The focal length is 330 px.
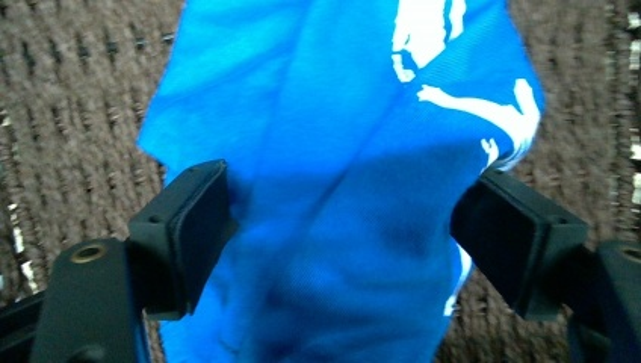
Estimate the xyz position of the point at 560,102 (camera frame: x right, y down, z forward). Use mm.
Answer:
(92, -31, 125)

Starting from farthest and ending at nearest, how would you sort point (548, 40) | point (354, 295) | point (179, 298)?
point (548, 40), point (354, 295), point (179, 298)

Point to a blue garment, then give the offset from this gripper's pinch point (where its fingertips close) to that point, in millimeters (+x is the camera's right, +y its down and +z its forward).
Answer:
(333, 188), offset (-6, 0, -22)

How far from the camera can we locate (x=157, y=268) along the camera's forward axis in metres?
0.069

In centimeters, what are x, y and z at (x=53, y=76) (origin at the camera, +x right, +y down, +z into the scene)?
(-10.9, -4.3, 13.3)

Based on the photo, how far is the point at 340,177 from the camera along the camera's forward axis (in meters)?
0.089

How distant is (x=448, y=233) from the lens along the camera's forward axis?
93 millimetres

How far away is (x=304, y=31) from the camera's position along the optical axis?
85mm

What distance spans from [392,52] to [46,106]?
142 millimetres

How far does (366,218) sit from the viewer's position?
0.290 ft

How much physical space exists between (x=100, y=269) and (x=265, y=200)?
0.042 metres

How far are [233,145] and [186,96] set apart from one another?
2.1 cm

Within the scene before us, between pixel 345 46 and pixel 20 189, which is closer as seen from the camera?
pixel 345 46

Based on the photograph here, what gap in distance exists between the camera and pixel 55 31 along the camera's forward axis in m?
0.131

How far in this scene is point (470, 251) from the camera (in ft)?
0.292

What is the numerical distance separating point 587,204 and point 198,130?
148 mm

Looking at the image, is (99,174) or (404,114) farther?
(99,174)

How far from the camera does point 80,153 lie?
0.138m
